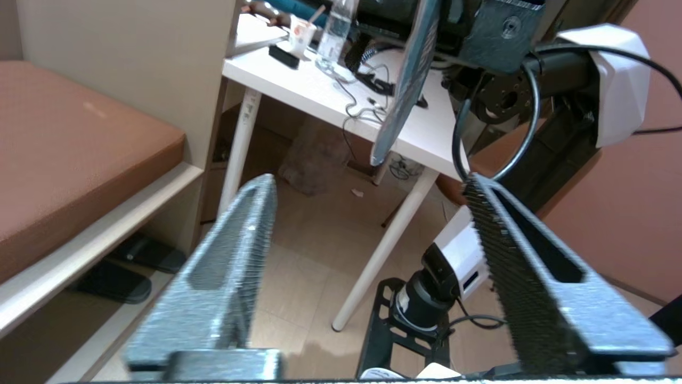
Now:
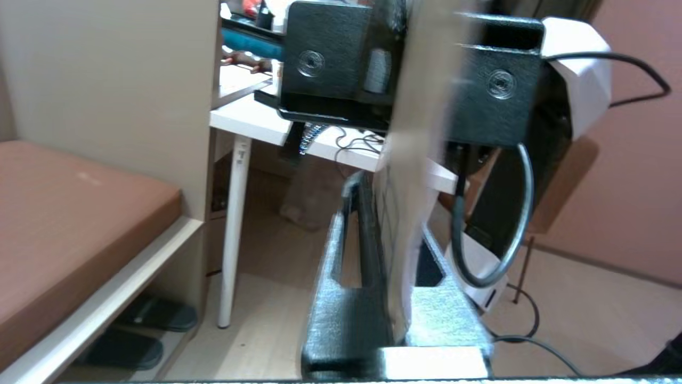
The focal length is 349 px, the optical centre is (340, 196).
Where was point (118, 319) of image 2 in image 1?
[110, 253]
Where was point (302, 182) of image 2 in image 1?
[304, 145]
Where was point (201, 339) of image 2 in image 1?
hidden
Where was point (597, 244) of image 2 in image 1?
[581, 247]
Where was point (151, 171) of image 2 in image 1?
[157, 112]
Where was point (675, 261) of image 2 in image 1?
[651, 273]
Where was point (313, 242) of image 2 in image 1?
[307, 206]
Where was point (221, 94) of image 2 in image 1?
[237, 43]
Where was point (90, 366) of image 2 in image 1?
[81, 294]
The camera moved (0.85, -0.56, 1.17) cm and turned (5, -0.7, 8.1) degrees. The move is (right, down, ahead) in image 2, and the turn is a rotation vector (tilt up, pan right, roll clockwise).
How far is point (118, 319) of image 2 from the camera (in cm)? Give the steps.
In image 1: (110, 253)
Lens distortion: small
With the camera's turn undone = (110, 253) rotated by (-5, 0.7, -8.1) degrees = (124, 316)
Disparity in x = 124 - 118 = 6 px, too small to triangulate
Depth by eye: about 97.4 cm
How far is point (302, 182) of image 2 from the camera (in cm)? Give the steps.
In image 1: (304, 145)
Lens distortion: small
With the camera's turn undone = (304, 145) rotated by (-5, 0.7, -8.1) degrees = (304, 181)
Disparity in x = 304 - 302 = 2 px, too small to triangulate
Depth by eye: about 172.9 cm
